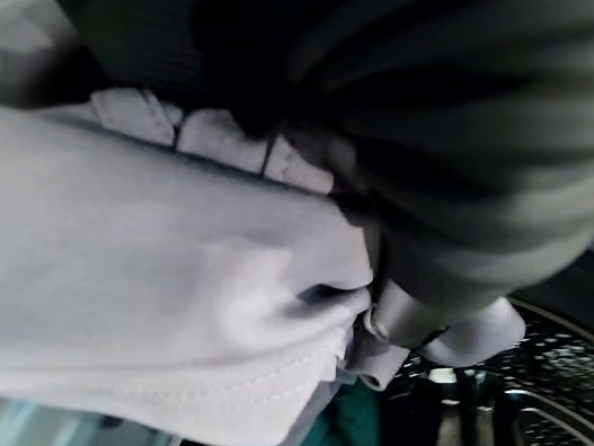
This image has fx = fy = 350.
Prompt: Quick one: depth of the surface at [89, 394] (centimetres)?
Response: around 7 cm

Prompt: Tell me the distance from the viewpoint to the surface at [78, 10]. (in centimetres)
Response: around 6 cm

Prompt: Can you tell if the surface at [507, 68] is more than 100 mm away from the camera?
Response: no

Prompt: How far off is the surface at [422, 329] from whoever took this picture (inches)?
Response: around 3 in

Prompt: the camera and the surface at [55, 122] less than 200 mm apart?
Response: yes

